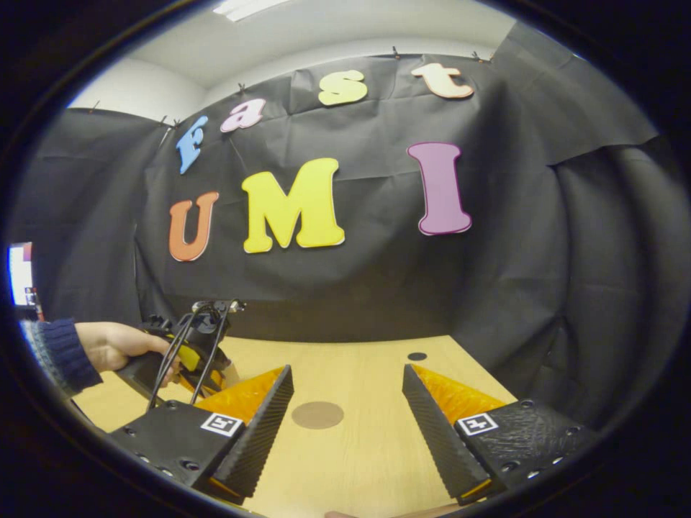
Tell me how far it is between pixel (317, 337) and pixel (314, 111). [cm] Straight line: 96.4 centimeters.
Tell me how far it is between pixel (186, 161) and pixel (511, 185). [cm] Straight line: 139.8 centimeters.
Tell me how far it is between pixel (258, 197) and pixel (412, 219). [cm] Straight line: 53.2 centimeters.
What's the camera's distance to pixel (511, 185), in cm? Depth: 51.9 centimeters.
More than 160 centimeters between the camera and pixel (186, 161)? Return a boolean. false
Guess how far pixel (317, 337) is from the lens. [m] Approximately 0.746 meters.
